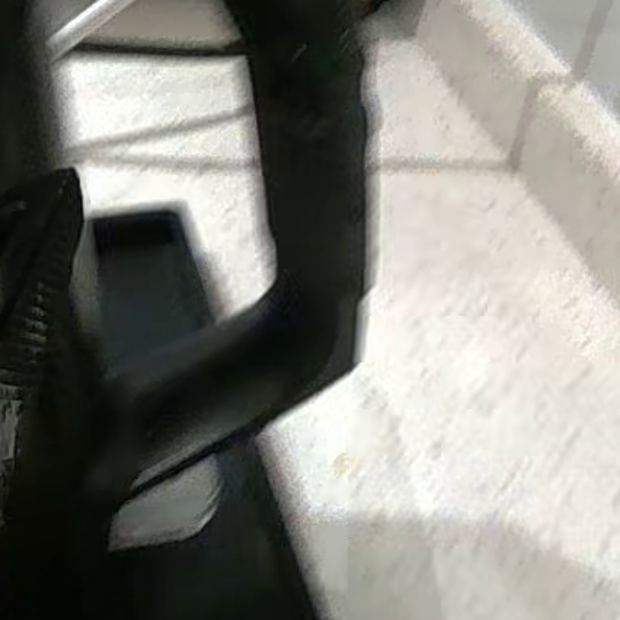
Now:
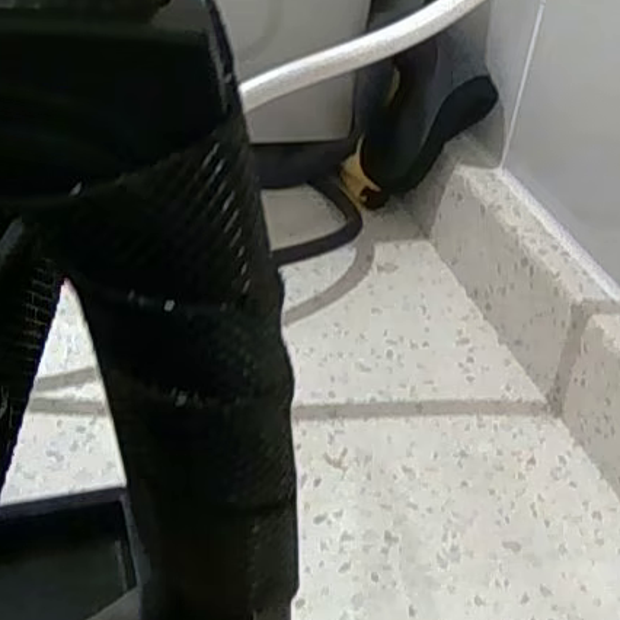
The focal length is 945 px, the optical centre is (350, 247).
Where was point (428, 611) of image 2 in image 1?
[405, 298]
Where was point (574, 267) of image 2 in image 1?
[530, 49]
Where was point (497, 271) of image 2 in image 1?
[469, 59]
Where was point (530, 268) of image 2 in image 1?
[496, 54]
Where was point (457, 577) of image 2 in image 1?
[430, 278]
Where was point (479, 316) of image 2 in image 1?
[455, 98]
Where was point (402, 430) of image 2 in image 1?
[389, 179]
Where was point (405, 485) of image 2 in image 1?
[391, 217]
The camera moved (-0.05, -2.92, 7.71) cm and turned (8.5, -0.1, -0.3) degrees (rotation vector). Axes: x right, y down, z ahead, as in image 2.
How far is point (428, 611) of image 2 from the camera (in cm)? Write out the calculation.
In image 1: (405, 298)
Lens distortion: small
Without the rotation = (405, 298) rotated by (-8.5, 0.1, 0.3) degrees = (407, 441)
Shift in y = 441 - 611 = -170 px
Pixels from centre = 441 - 247 = 194 px
Depth = (focal length * move down - pixels from centre * move ahead) / shift = (945 * (-2.92) - 194 * 7.71) / (-170) = (-2759.4 - 1495.74) / (-170) = -4255.14 / (-170) = 25.0 cm
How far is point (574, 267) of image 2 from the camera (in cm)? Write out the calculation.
In image 1: (530, 49)
Lens distortion: small
Without the rotation = (530, 49) rotated by (-8.5, 0.1, 0.3) degrees = (529, 193)
Shift in y = 193 - 267 = -74 px
Pixels from centre = 193 - 247 = -54 px
Depth = (focal length * move down - pixels from centre * move ahead) / shift = (945 * (-2.92) - (-54) * 7.71) / (-74) = (-2759.4 - (-416.34)) / (-74) = -2343.06 / (-74) = 31.7 cm
